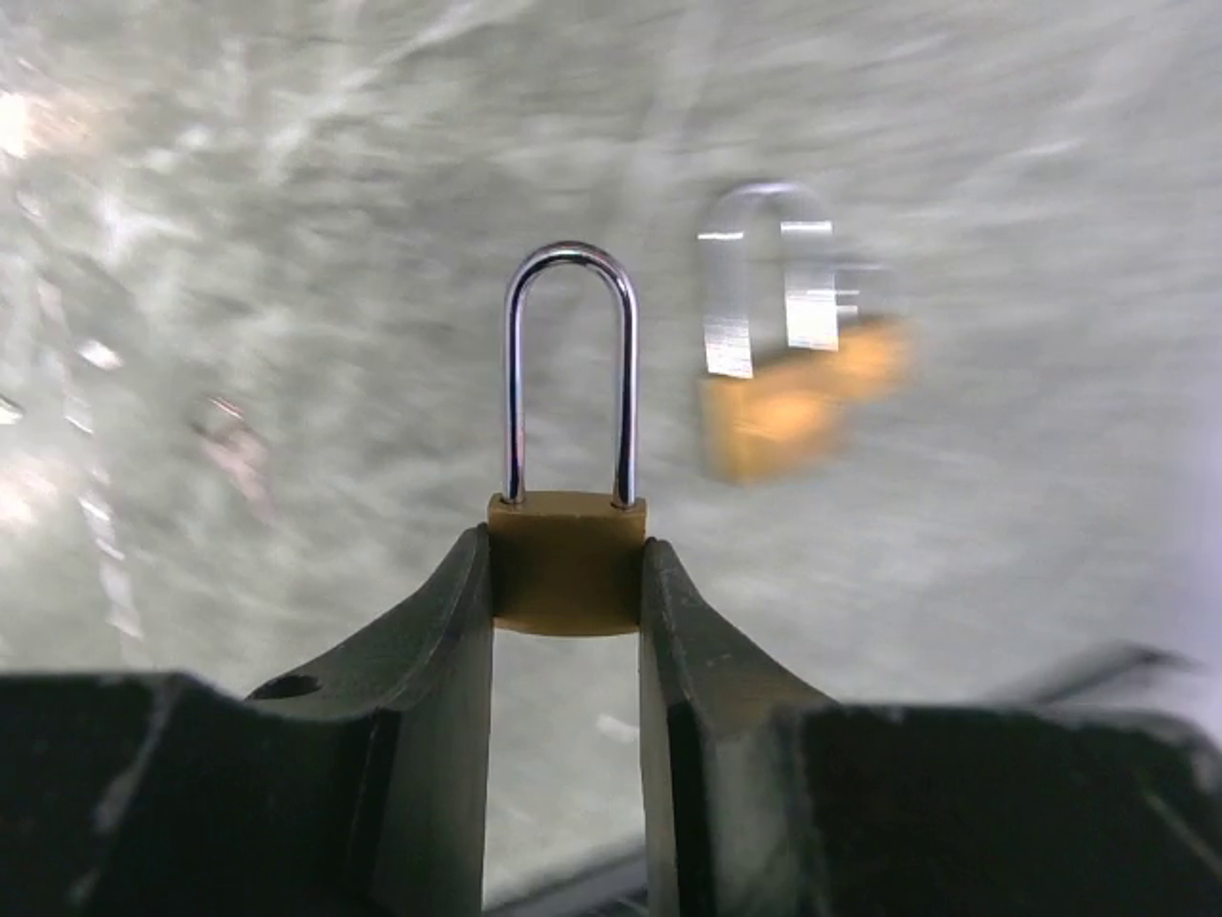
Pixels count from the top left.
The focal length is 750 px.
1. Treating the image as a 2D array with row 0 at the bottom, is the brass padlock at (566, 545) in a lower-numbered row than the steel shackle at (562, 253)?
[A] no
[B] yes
B
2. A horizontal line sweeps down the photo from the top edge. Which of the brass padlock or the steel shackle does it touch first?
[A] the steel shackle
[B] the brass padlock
A
